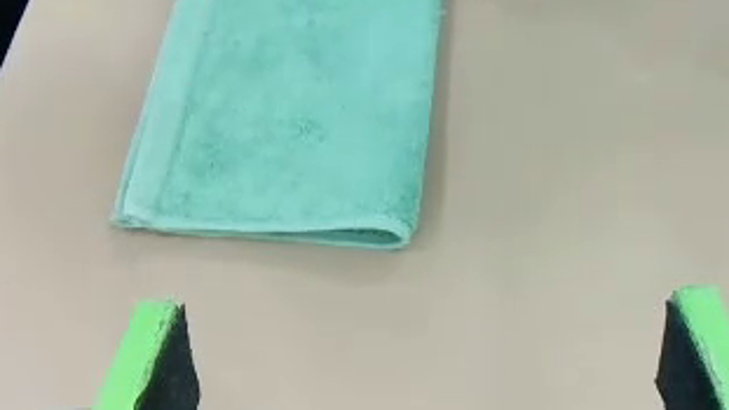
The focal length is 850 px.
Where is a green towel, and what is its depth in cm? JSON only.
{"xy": [291, 92], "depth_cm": 50.0}
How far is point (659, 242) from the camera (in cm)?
44.1
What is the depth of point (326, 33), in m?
0.525
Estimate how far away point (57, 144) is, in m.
0.483
